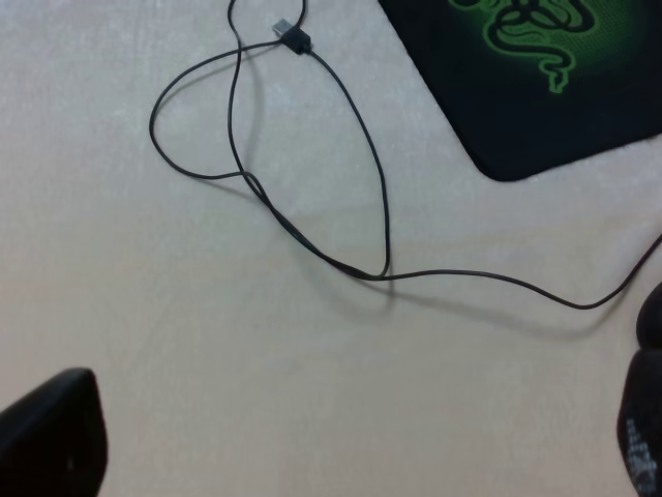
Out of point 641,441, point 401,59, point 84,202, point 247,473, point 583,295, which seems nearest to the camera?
point 641,441

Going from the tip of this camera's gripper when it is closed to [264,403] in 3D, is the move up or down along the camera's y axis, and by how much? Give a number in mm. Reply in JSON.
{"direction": "down", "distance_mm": 51}

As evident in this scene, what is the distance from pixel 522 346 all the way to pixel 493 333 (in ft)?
0.055

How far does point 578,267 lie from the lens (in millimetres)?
378

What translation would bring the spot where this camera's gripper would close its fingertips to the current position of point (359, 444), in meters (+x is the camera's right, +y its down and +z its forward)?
(0.009, 0.069, 0.202)

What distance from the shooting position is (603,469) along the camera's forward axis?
32.1 cm

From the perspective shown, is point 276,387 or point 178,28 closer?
point 276,387

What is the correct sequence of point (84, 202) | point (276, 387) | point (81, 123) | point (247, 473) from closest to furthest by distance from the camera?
point (247, 473) < point (276, 387) < point (84, 202) < point (81, 123)

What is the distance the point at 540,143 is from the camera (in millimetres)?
424

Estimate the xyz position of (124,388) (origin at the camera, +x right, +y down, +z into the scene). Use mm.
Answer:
(-114, 73, 340)

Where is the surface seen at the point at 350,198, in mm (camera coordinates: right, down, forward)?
(9, -35, 402)

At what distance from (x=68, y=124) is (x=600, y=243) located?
356mm

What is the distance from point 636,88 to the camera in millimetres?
449

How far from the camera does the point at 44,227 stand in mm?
390

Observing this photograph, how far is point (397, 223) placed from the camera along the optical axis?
39.3 centimetres

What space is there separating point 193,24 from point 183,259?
0.205 meters

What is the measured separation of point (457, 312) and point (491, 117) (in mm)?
151

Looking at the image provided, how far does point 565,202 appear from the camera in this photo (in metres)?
0.402

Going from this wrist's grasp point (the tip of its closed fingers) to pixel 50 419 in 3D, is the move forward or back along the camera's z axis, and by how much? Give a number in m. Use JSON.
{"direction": "back", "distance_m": 0.022}

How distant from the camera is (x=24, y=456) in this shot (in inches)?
3.72

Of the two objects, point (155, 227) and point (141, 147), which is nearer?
point (155, 227)

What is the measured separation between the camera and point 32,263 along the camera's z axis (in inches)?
14.87

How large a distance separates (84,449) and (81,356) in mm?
255

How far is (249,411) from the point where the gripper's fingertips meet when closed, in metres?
0.223

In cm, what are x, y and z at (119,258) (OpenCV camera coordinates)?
(-13.0, 0.4, 38.0)

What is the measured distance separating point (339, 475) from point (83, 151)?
10.49 inches

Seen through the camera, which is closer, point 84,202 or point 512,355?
point 512,355
